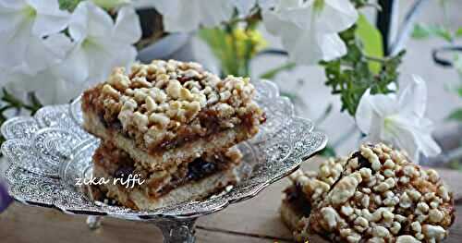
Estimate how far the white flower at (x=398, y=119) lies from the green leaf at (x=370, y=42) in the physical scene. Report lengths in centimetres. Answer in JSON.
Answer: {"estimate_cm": 10.9}
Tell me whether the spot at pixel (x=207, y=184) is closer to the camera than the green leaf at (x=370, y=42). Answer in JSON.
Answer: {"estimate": true}
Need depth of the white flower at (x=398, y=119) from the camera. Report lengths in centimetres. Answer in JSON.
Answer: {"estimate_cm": 64.9}
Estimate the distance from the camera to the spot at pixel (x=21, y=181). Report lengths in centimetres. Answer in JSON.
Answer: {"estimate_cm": 57.5}
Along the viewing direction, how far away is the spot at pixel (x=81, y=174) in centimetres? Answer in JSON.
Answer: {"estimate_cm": 62.4}
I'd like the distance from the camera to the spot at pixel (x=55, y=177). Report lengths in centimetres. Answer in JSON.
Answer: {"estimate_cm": 59.5}
